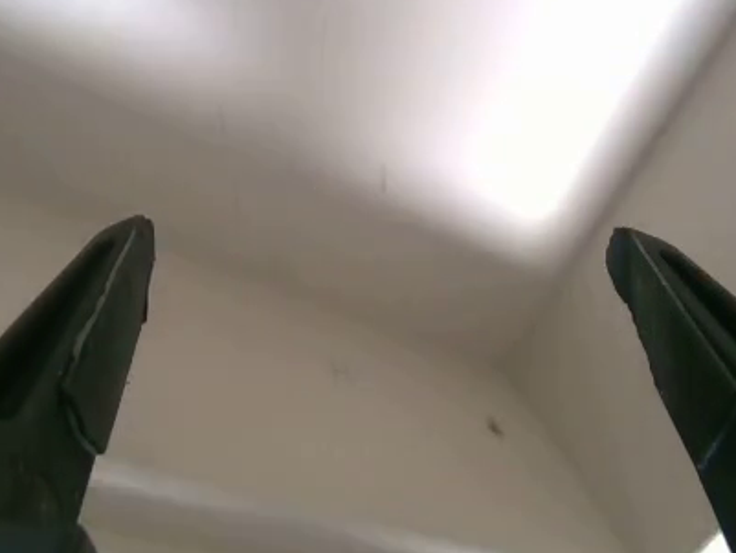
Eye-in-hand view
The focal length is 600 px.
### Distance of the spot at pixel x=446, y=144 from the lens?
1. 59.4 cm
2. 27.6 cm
2. 27.6 cm

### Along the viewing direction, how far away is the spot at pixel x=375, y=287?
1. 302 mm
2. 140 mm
1. 302 mm

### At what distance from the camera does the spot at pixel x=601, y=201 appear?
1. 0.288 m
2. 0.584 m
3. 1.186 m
1. 0.288 m

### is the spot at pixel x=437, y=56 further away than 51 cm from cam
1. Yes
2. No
2. No

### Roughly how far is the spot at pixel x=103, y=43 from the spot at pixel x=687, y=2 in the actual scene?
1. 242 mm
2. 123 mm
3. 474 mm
1. 242 mm

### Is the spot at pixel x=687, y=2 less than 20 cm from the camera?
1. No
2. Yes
1. No

